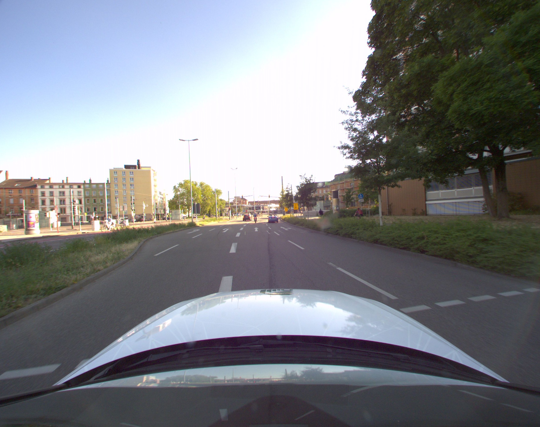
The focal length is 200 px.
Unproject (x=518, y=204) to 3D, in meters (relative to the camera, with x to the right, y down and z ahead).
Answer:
(21.38, -0.69, 17.62)

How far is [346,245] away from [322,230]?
209 inches

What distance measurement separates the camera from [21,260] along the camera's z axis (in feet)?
20.0

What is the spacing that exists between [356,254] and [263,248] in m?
3.92

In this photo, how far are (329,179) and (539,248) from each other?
67596 millimetres

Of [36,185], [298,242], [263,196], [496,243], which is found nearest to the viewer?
[496,243]

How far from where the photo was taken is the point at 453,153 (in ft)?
47.0

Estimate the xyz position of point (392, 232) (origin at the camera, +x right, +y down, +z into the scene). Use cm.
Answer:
(478, 79, 815)

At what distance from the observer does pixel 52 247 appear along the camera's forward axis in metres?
7.25

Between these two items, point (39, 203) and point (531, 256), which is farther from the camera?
point (39, 203)

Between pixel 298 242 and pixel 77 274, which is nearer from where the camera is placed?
pixel 77 274

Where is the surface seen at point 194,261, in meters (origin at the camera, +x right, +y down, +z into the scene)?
(-2.61, 1.61, 6.64)

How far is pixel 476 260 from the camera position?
506 centimetres

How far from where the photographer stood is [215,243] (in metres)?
10.9

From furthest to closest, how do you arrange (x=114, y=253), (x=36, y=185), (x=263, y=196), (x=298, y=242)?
(x=36, y=185) > (x=263, y=196) > (x=298, y=242) > (x=114, y=253)

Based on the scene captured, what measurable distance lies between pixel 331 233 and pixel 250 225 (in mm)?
14875

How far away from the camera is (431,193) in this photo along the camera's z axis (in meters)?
24.5

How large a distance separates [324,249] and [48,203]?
116 meters

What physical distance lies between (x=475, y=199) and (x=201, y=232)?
27594 millimetres

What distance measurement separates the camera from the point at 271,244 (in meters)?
10.1

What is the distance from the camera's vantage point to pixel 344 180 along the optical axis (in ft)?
211

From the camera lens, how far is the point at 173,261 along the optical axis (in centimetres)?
686

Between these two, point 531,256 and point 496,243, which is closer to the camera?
point 531,256
